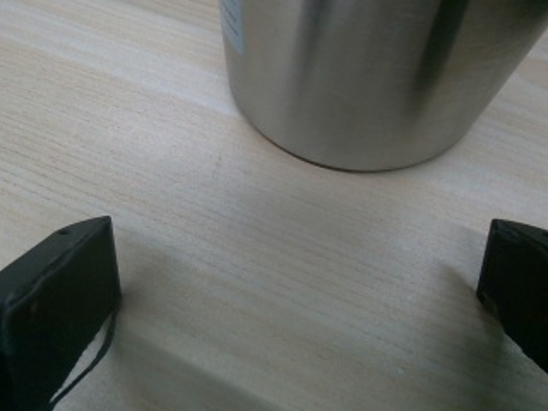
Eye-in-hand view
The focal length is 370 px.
### What depth would a depth sensor at the camera report for the spot at pixel <237, 393>? A rough figure will do.
I'd say 86 millimeters.

### I'd like the distance from the camera to the spot at pixel <459, 83>. A rough figure will do.
I'd say 84 millimeters.

### Quick one: depth of the spot at pixel <228, 307>? A rough figure will do.
About 95 millimeters.

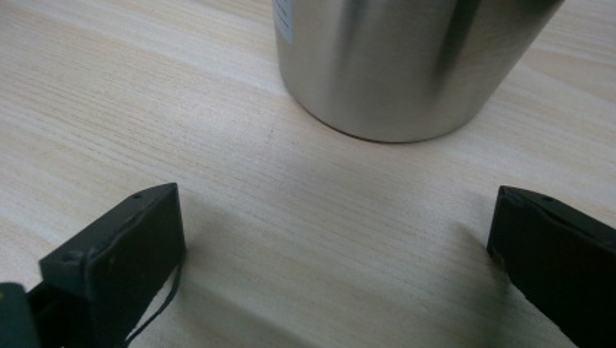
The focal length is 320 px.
### What depth would a depth sensor at the camera report for the spot at pixel <153, 197>? A rough figure will do.
I'd say 69 millimeters.

### I'd like the distance from the camera to the spot at pixel <161, 128>. A rough figure will do.
I'd say 117 millimeters.

### Quick one: depth of the spot at pixel <484, 60>? A rough figure will do.
About 83 millimeters.

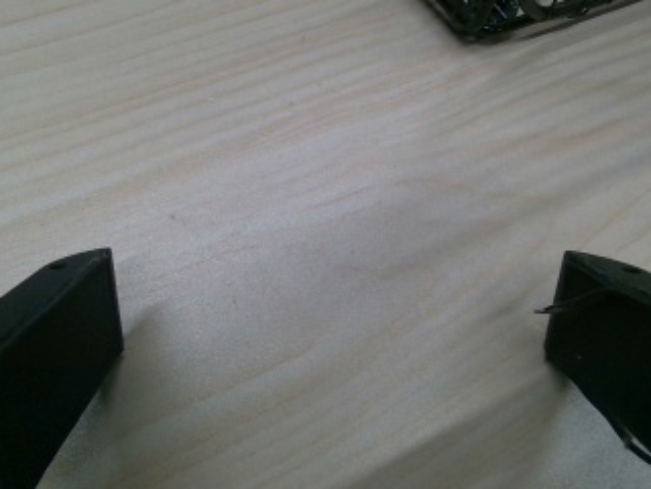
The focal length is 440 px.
### What depth would a depth sensor at the camera report for the spot at pixel <68, 212>? A rough figure will do.
I'd say 110 millimeters.

### I'd like the distance from the camera to the spot at pixel <635, 31>. A rough figure will do.
I'd say 149 millimeters.

### Quick one: depth of the spot at pixel <639, 235>? A rough figure will do.
About 115 millimeters.

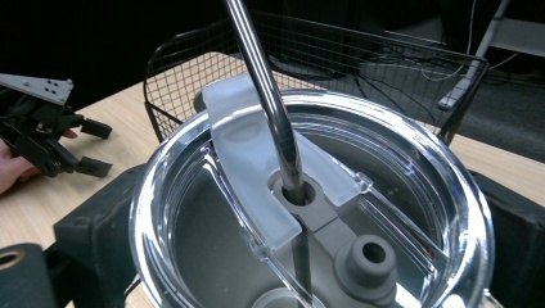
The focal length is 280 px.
### What depth would a depth sensor at the camera report for the spot at pixel <120, 107>? A rough figure will do.
I'd say 539 millimeters.

### I'd like the distance from the camera to the spot at pixel <174, 27>. A rough figure will do.
I'd say 1162 millimeters.

### Quick one: depth of the spot at pixel <406, 22>? A rough figure will do.
About 2116 millimeters.

